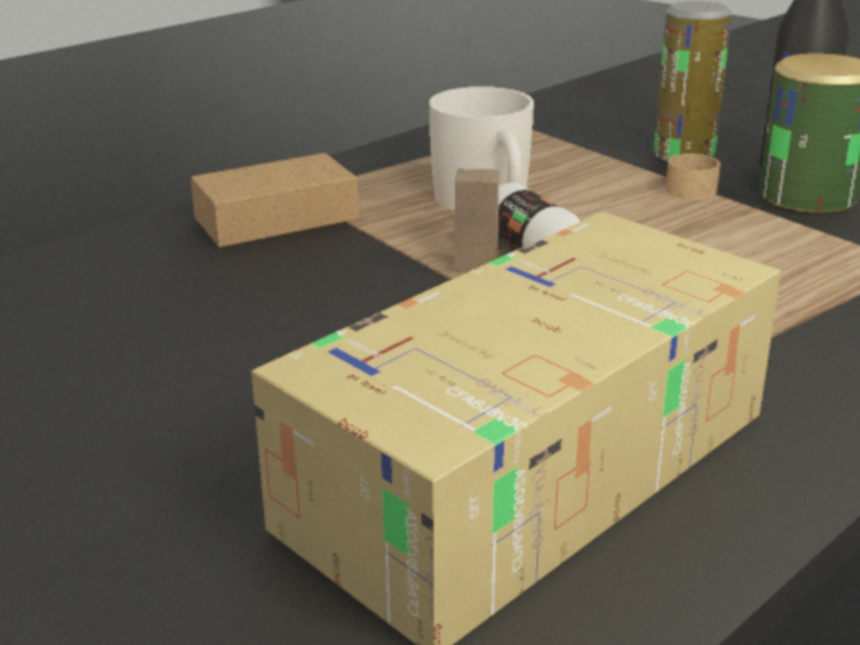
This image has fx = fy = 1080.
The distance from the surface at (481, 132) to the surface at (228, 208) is 199 mm.
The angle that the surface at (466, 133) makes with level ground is 89 deg.
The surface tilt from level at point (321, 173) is 0 deg.
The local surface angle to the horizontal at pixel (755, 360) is 90 deg.
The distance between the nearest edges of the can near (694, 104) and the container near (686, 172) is 39 mm.
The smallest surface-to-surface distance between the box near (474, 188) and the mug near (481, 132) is 57 mm.
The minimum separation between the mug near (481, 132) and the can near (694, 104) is 140 mm.
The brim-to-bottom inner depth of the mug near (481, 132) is 72 mm.
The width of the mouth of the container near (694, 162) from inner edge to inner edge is 37 mm.
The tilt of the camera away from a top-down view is 61 deg.
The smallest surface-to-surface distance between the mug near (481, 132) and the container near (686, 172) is 114 mm.
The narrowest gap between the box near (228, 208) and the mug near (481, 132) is 67 mm.
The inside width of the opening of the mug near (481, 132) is 77 mm.
